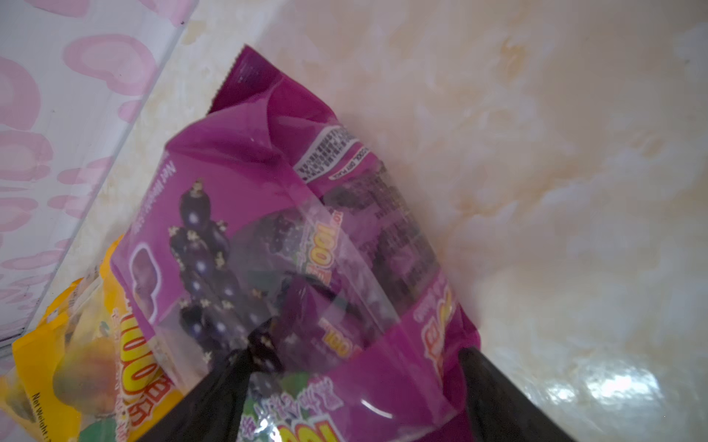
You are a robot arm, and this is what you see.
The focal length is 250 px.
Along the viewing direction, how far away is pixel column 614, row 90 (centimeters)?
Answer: Around 9.3 cm.
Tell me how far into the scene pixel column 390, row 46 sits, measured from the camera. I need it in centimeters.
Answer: It's about 12.6 cm away.
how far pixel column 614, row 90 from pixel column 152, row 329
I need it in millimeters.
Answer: About 216 mm.
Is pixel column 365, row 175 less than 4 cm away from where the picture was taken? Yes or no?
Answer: no
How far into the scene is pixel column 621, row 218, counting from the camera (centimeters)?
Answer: Its depth is about 9.6 cm.
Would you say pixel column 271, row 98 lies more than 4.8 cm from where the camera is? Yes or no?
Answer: yes
